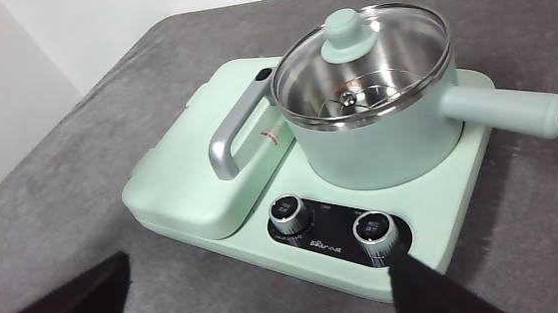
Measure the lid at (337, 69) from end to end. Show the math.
Real span ≈ 15.4 cm
Edge pixels: (274, 77), (450, 56)
Span in pixels = √((450 - 274)² + (77 - 56)²) = 177 px
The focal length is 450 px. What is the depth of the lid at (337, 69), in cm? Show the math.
Distance = focal length × real span / span in pixels = 450 × 15.4 / 177 = 39.2 cm
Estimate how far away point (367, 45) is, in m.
0.37
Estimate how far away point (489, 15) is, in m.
0.59
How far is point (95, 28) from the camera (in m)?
1.31
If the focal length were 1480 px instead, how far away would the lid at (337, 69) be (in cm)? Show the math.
Distance = focal length × real span / span in pixels = 1480 × 15.4 / 177 = 128.8 cm
